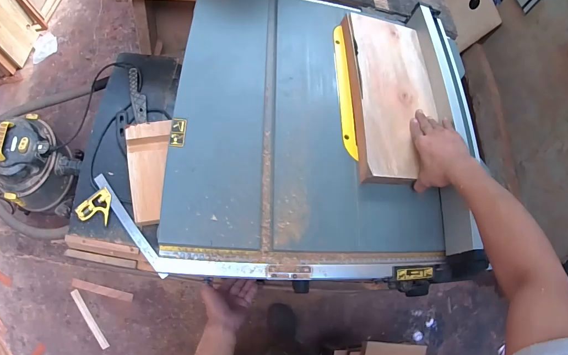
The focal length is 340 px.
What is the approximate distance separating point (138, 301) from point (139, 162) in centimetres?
71.8

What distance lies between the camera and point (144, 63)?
0.92m

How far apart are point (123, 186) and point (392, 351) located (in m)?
0.99

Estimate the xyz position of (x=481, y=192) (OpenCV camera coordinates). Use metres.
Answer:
(0.271, 0.020, 0.412)

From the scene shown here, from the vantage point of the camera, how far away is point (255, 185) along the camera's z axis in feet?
1.77

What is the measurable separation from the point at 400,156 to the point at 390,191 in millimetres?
65

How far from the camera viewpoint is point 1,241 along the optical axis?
3.449 feet

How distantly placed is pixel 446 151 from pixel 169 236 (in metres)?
0.45

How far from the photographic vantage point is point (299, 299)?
4.270 feet

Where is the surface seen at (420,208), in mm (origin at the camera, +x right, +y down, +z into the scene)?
(250, 57, 587)

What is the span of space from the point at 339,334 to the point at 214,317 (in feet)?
2.95

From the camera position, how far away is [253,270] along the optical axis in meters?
0.51

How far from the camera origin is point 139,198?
0.72 m

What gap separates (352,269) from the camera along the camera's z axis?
0.54 metres

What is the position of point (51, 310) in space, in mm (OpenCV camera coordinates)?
(-942, 534, 1058)

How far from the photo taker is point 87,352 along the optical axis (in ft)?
3.45

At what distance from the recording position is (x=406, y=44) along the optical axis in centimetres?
68.6
